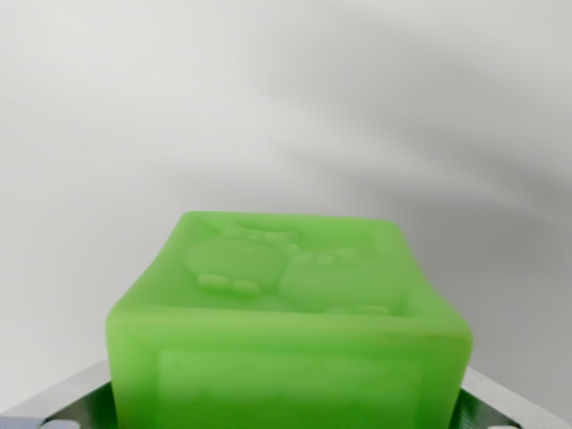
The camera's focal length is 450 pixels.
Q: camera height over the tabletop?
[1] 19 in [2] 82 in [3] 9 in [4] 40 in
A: 3
